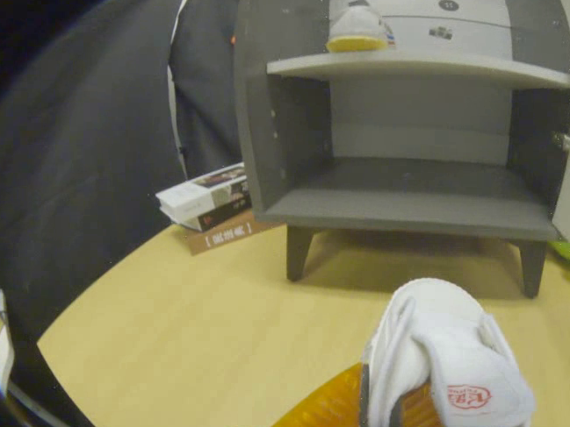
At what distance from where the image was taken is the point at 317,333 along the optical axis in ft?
0.926

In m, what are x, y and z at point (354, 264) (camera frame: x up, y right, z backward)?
(-0.083, 0.098, -0.394)

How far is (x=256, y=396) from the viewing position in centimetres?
21.7

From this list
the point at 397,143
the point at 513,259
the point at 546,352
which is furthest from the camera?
the point at 397,143

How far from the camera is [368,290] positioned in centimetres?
33.3

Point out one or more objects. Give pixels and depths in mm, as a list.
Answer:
- wooden table (180, 346): 302 mm
- shoe cabinet (408, 110): 424 mm
- white shoe (443, 355): 96 mm

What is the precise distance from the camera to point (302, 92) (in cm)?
38.0

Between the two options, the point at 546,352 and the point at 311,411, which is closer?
the point at 311,411

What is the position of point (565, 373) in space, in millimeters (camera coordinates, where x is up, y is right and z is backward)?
(-168, 255, -130)

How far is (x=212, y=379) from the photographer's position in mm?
247

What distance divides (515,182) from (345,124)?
0.989 feet

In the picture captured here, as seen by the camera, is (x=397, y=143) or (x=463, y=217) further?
(x=397, y=143)

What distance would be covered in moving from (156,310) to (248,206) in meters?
0.276

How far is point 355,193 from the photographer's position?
1.082 feet

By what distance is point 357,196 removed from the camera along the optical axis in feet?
1.049

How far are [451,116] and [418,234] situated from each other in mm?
242

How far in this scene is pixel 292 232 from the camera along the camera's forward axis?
1.213 feet

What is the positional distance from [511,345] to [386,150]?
1.308ft
